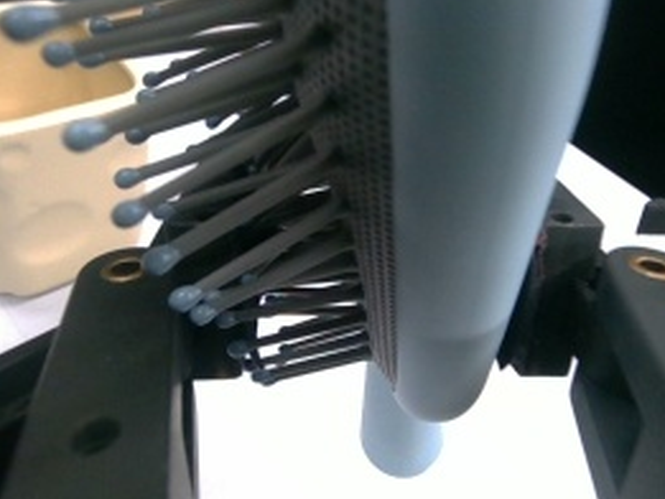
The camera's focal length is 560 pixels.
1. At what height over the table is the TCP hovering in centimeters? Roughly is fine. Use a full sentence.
To bring its tips level with the table, the hand must descend 18cm.
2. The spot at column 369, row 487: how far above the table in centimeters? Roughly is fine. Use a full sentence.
Measured up from the table, the spot at column 369, row 487 is at 0cm.
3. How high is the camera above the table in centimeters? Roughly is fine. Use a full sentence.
The camera is 26cm above the table.
